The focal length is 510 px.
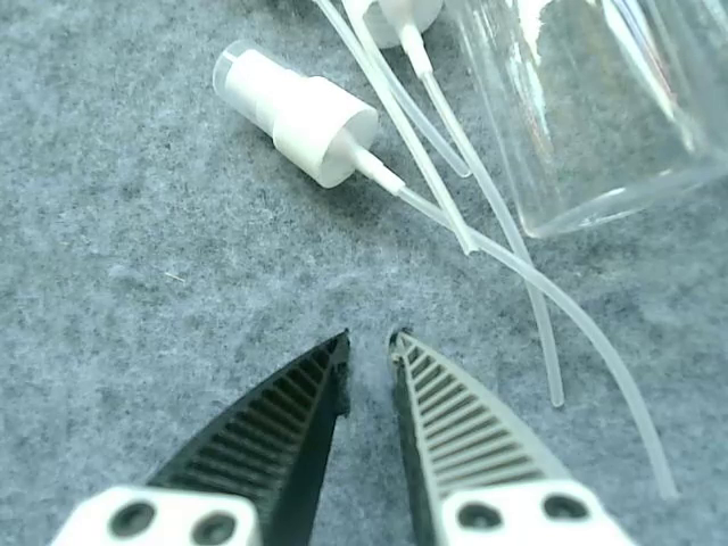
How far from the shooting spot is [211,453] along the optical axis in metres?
0.09

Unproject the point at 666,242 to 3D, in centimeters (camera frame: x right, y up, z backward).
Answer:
(7.4, 0.7, -12.6)

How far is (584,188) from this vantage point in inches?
5.11

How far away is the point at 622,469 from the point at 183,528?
0.10 m

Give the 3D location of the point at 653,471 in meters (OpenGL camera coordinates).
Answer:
(0.069, -0.048, -0.123)

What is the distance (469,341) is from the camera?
133 mm

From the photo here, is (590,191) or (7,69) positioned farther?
(7,69)

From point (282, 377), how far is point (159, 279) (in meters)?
0.06

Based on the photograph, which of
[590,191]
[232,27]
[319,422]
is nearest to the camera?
[319,422]

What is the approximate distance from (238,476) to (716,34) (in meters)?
0.15

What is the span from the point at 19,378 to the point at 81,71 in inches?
3.79

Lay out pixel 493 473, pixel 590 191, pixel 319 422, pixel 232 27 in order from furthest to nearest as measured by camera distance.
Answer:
pixel 232 27
pixel 590 191
pixel 319 422
pixel 493 473

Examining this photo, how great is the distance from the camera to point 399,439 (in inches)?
5.27

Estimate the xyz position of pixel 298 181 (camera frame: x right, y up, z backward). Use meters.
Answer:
(-0.018, 0.025, -0.144)

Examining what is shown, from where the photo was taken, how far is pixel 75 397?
15.3 centimetres

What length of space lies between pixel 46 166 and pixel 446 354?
0.440 feet

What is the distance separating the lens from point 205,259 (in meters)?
0.15

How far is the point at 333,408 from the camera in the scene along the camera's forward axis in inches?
4.68

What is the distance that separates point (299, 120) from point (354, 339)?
58 millimetres

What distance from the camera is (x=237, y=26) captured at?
151mm

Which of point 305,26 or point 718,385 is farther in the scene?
point 305,26

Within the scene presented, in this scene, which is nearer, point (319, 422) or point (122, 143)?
point (319, 422)

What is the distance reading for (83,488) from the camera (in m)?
0.15
